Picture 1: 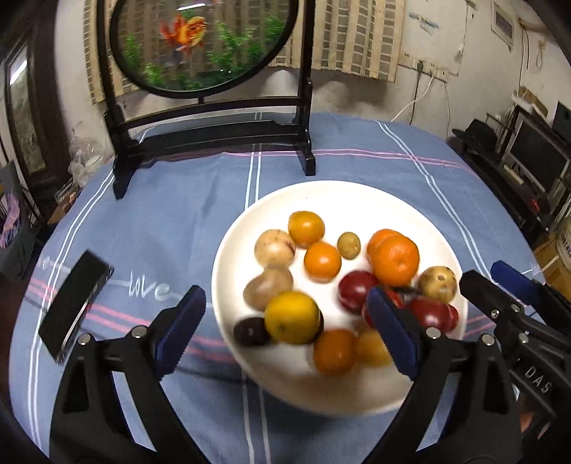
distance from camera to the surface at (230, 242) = 21 cm
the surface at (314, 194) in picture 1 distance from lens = 26 cm
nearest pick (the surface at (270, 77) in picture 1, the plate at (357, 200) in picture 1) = The plate at (357, 200) in picture 1
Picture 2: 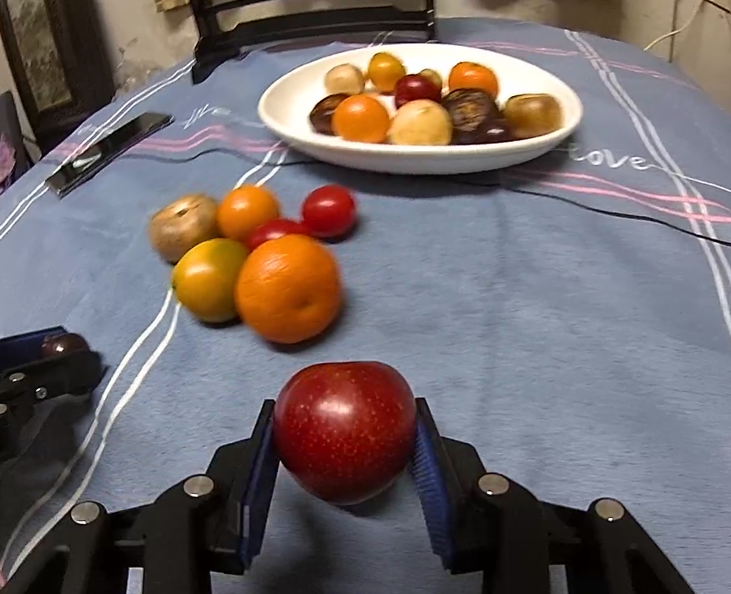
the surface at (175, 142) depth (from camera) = 33 cm
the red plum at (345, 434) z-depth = 9 cm
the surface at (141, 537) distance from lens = 6 cm
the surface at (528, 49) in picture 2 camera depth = 42 cm
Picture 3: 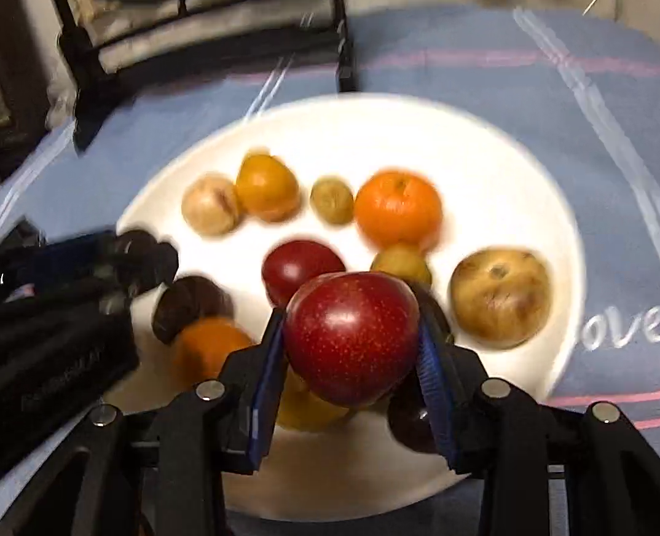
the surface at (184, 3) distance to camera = 31 cm
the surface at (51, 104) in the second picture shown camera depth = 118 cm
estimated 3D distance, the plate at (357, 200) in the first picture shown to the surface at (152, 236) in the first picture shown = 26 cm
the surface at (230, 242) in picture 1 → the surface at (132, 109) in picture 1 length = 111 cm
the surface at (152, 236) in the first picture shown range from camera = 24 cm
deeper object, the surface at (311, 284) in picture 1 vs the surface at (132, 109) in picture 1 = The surface at (132, 109) in picture 1
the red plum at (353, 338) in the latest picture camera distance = 10 cm
